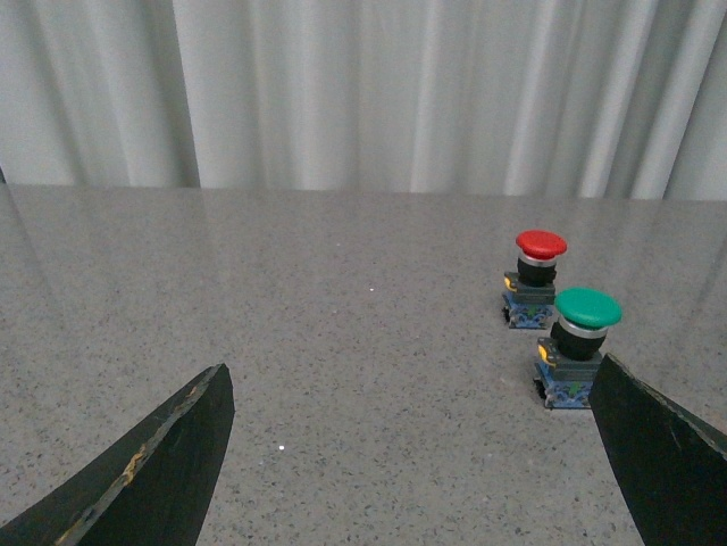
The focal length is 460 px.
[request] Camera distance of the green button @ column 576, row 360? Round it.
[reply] 0.29 metres
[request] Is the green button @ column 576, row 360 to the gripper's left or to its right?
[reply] right
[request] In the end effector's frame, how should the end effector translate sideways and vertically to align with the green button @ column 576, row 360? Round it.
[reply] 0.13 metres to the right, 0.12 metres down
